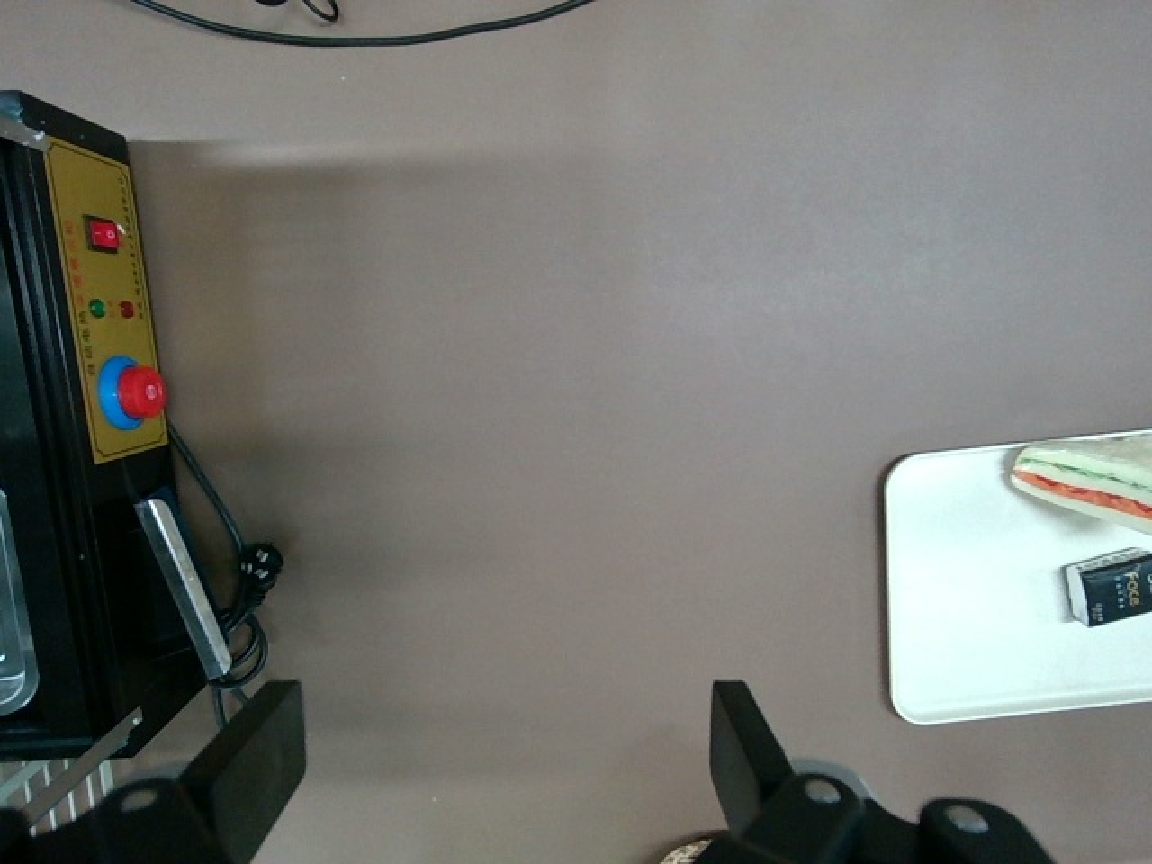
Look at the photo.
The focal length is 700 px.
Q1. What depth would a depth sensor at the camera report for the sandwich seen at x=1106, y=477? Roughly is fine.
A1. The depth is 53cm.

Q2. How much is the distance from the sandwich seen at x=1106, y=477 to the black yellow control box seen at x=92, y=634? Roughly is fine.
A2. About 72cm apart.

